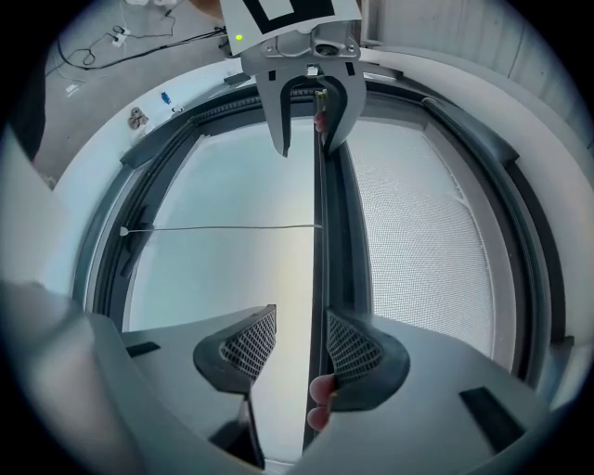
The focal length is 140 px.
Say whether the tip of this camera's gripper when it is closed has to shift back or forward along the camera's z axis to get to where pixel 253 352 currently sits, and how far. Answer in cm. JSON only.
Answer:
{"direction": "back", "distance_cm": 3.6}

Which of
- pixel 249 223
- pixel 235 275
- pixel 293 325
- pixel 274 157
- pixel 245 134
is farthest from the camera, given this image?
pixel 245 134

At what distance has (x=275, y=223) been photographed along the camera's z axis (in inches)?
8.56

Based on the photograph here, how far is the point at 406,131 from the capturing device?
0.977 ft

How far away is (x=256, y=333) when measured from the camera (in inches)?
3.01

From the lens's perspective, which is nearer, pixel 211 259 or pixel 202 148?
pixel 211 259

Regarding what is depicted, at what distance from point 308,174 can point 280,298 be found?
216 mm

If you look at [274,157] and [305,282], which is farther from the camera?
[274,157]

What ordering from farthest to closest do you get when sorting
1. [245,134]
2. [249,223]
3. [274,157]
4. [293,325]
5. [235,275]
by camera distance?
[245,134] → [274,157] → [249,223] → [235,275] → [293,325]

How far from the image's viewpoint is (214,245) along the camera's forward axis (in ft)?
0.70

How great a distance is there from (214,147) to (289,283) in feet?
1.48

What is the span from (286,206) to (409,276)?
21.5cm

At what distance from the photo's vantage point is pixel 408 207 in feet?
0.67

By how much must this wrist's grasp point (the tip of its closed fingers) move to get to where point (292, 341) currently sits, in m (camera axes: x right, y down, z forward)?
(-0.002, 0.076, 0.044)

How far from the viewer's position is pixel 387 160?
25.2 centimetres

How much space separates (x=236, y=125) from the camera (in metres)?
0.36

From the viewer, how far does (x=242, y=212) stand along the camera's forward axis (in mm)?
233

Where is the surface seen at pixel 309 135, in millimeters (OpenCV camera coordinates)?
(24, -255, 305)

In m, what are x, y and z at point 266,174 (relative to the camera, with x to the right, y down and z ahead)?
(-0.066, -0.127, 0.263)

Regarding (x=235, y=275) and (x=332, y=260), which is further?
(x=235, y=275)

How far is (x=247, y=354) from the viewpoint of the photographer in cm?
6.3

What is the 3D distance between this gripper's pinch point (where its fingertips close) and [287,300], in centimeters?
7.1

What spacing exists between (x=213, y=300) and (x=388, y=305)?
0.802 feet

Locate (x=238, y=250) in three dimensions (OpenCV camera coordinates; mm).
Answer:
(-94, 19, 206)

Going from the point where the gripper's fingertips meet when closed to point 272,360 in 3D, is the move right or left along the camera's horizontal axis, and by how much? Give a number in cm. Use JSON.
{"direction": "left", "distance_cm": 2.8}

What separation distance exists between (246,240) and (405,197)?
28.4 centimetres

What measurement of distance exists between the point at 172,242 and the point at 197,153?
314mm
